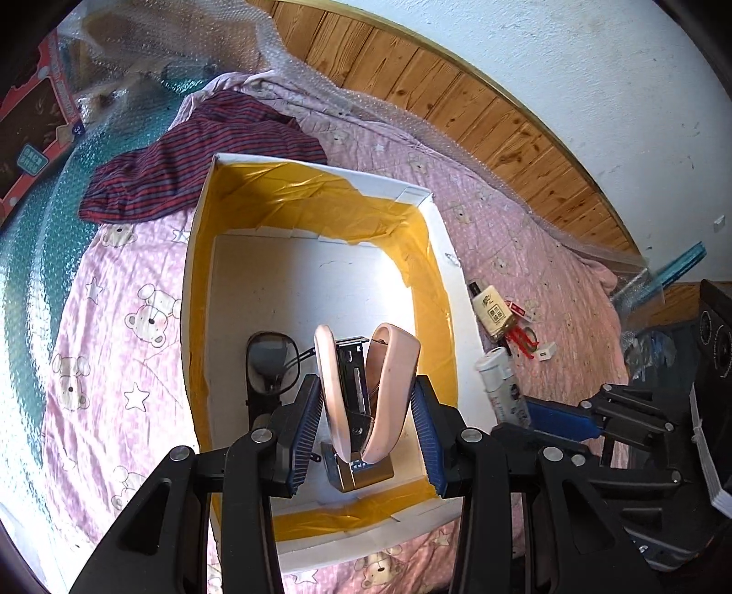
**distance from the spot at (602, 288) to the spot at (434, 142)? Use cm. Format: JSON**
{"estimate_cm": 85.5}

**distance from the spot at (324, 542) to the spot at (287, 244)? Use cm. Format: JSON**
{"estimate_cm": 30.8}

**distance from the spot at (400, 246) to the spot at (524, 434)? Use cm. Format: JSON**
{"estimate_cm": 27.4}

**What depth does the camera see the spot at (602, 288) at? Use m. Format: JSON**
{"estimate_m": 0.796}

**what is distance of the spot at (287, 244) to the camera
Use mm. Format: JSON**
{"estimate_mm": 324}

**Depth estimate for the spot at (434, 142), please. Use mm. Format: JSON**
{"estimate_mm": 529}

